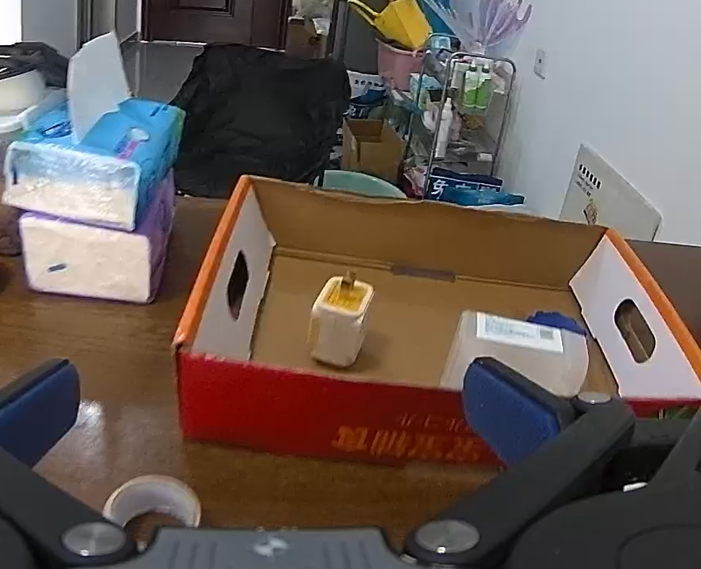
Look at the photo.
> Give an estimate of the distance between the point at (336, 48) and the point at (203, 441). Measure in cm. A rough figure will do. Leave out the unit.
286
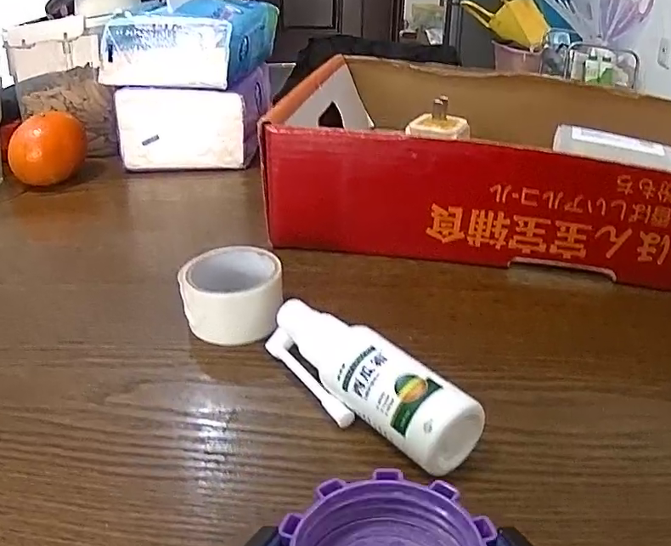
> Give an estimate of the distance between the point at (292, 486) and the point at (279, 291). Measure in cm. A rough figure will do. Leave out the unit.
10
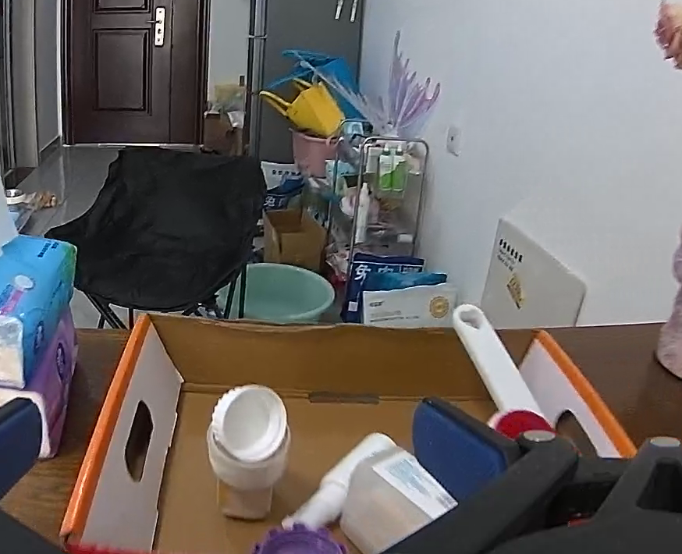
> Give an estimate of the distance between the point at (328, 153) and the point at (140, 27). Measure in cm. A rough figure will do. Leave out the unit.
251
